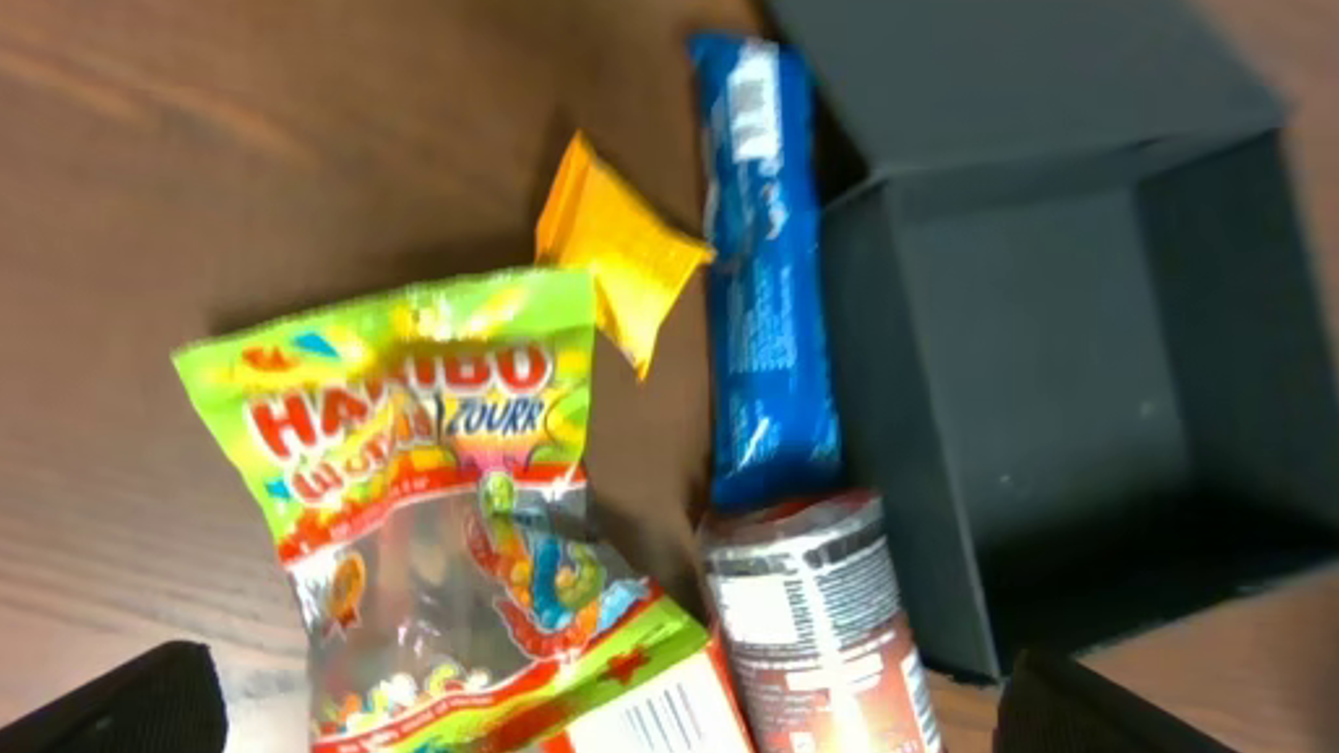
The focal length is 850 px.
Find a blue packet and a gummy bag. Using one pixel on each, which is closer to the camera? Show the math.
Blue packet: at (772, 418), depth ≈ 31.8 cm
Gummy bag: at (397, 405), depth ≈ 28.4 cm
Depths: 28.4 < 31.8
Closer to the camera: gummy bag
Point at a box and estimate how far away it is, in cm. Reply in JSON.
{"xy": [1092, 392], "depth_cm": 39.9}
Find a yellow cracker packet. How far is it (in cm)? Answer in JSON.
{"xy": [605, 235], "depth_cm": 30.6}
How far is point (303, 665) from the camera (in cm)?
30.2
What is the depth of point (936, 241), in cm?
38.1
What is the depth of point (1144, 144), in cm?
32.2
